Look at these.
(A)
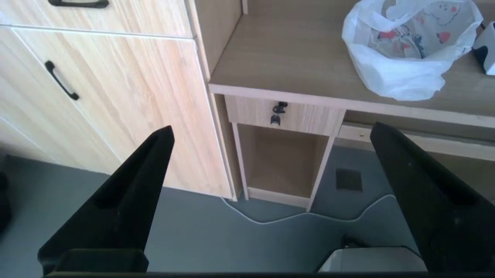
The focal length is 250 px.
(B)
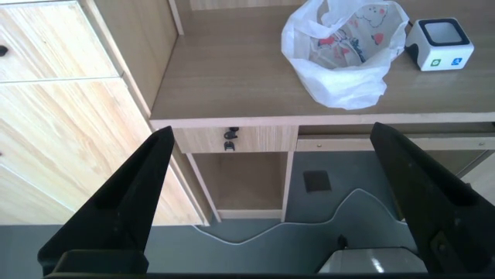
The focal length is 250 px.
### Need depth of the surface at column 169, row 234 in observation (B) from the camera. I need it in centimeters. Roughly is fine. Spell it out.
one hundred seven centimetres

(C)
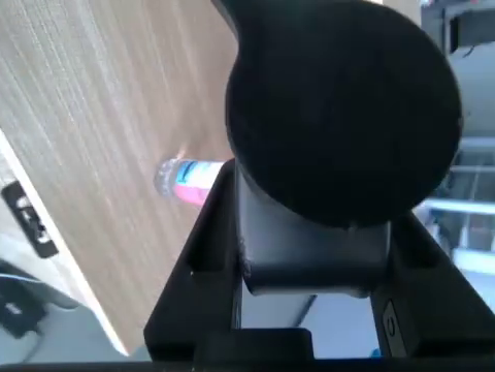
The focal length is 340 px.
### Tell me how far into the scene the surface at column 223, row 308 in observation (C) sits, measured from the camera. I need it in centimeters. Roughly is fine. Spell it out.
seven centimetres

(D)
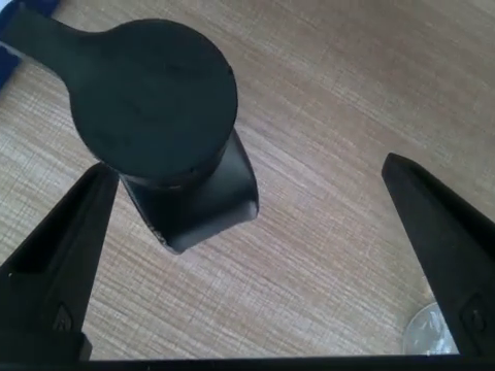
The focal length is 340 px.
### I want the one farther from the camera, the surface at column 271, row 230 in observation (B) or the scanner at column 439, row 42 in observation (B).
the surface at column 271, row 230 in observation (B)

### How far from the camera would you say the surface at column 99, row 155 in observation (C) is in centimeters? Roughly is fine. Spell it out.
forty centimetres

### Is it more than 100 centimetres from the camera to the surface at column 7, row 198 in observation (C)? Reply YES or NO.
NO

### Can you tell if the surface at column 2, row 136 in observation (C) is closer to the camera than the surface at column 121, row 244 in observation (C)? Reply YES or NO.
YES

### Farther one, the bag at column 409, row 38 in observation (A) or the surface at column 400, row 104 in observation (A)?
the bag at column 409, row 38 in observation (A)

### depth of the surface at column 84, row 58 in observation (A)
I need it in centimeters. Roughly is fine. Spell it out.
sixty centimetres

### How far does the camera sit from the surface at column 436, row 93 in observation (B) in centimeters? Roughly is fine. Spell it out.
fifty-five centimetres

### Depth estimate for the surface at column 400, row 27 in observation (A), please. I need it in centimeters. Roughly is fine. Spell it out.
sixty-five centimetres

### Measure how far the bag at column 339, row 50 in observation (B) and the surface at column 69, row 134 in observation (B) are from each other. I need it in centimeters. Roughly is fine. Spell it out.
sixty-seven centimetres

